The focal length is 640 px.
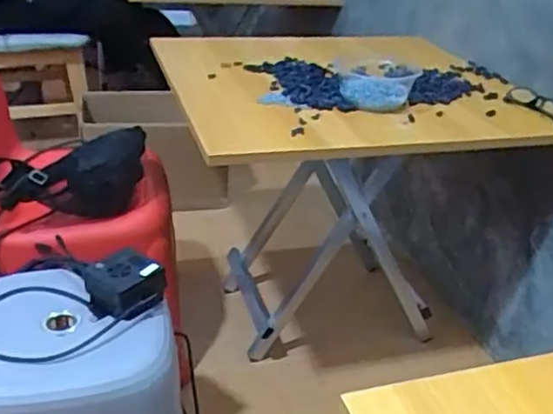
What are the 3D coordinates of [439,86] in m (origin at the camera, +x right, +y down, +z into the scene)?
(0.280, -0.208, 1.091)

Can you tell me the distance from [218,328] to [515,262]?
0.592 m

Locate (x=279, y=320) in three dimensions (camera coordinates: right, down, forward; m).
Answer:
(0.007, 0.208, 1.166)

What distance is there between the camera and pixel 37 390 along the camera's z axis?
696 mm

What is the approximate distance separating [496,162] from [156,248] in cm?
69.8

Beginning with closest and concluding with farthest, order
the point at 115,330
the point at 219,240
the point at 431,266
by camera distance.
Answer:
the point at 115,330 → the point at 431,266 → the point at 219,240

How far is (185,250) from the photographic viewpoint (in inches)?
62.29

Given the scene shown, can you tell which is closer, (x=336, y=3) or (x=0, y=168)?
(x=0, y=168)

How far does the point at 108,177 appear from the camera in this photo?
39.91 inches

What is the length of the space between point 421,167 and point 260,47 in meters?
0.483

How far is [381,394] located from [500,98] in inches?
30.15

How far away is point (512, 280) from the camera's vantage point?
121.0 cm

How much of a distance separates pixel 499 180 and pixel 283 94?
0.529m

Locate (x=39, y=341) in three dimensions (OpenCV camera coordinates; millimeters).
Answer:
(-279, 159, 763)

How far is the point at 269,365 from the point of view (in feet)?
3.850

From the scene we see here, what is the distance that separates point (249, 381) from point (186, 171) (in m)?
0.667

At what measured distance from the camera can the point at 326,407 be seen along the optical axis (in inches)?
42.45

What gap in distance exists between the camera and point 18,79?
6.610ft

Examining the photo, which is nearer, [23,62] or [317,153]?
[317,153]

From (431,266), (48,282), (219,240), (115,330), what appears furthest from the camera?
(219,240)

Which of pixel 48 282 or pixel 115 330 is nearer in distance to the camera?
pixel 115 330

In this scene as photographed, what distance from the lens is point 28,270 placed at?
906 mm

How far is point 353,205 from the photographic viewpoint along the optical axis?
1191 mm
